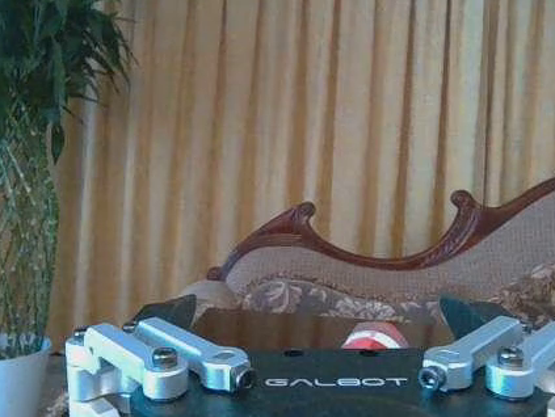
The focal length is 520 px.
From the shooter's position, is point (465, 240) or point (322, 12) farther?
point (322, 12)

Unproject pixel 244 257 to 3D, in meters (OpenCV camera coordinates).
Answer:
(-0.116, 0.174, 1.860)

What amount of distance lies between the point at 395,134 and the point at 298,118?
452 mm

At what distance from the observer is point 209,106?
2.409m

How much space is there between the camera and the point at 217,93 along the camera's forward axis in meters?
2.401

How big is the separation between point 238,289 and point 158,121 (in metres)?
1.038

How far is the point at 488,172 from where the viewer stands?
91.80 inches

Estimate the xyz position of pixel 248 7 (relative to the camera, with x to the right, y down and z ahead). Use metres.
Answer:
(-0.134, -0.938, 2.363)

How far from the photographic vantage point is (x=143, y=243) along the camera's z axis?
2.466m

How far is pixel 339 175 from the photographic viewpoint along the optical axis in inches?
93.59

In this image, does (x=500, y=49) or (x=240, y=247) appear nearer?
(x=240, y=247)

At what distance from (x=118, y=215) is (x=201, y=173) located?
43.6cm

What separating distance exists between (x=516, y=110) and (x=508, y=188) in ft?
1.175

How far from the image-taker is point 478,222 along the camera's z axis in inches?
72.53

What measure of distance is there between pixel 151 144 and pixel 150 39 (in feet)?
1.612

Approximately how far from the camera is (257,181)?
2.424 m

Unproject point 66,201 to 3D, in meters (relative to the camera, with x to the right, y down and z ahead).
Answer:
(-0.986, -0.036, 2.440)

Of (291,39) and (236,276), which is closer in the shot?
(236,276)

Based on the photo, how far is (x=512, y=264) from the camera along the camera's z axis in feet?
5.728

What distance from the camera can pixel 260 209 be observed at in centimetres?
242.8

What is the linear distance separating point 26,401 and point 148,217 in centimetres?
93.5
